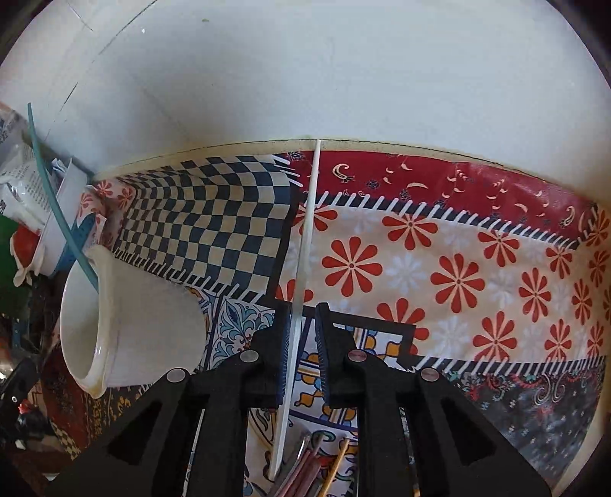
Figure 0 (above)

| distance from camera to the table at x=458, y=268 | 13 centimetres |
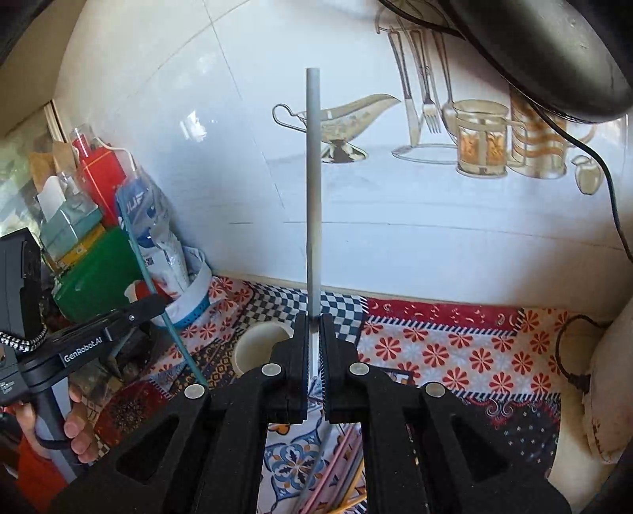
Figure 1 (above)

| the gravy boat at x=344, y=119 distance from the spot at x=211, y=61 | 18 centimetres |
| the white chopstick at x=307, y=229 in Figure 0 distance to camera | 14 centimetres |
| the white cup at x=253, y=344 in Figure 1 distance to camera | 32 centimetres |
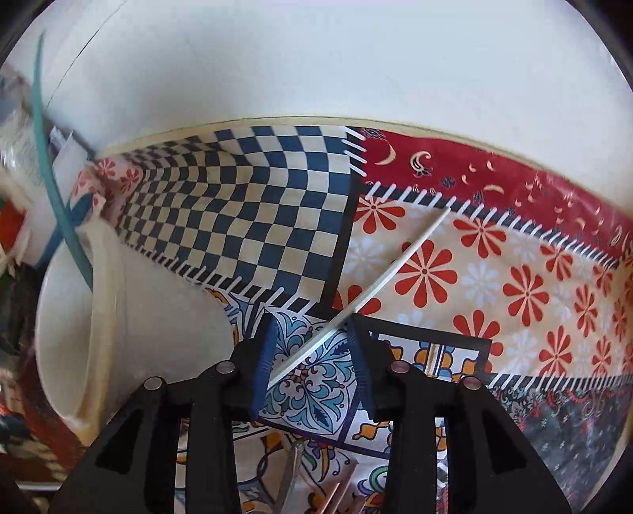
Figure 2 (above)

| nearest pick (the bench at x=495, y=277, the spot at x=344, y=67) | The spot at x=344, y=67 |
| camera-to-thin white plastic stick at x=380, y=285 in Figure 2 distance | 13 centimetres |
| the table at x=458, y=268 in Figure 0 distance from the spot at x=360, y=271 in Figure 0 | 7 centimetres |
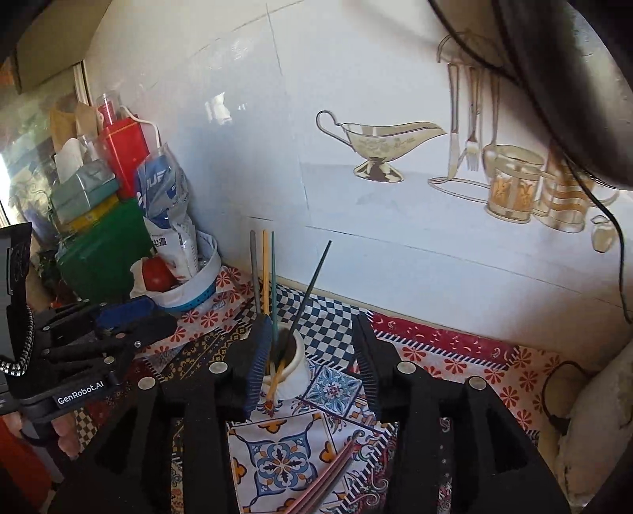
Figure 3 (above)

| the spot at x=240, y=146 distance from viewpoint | 31 centimetres |
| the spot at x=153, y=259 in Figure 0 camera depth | 21 centimetres |
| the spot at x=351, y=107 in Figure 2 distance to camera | 11 centimetres |
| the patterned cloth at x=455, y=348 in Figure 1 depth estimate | 29 centimetres |
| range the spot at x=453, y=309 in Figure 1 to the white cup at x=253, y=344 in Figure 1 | 28 centimetres |
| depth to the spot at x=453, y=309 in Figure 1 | 30 centimetres |
